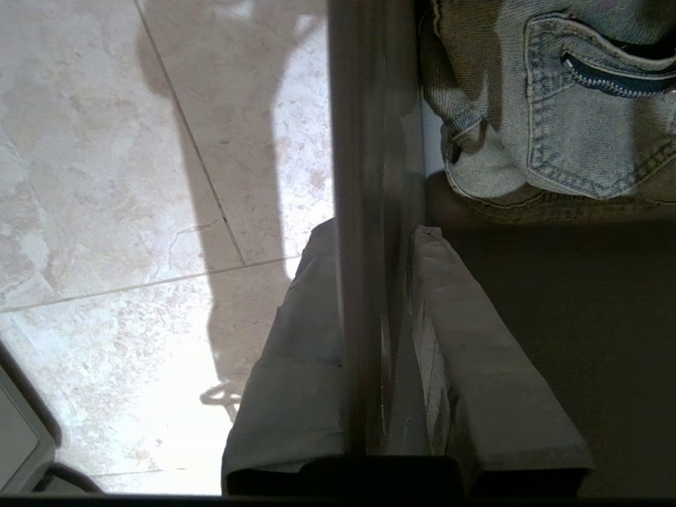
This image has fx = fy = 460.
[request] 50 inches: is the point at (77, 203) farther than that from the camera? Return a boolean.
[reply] false
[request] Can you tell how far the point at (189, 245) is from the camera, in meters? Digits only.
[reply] 0.551
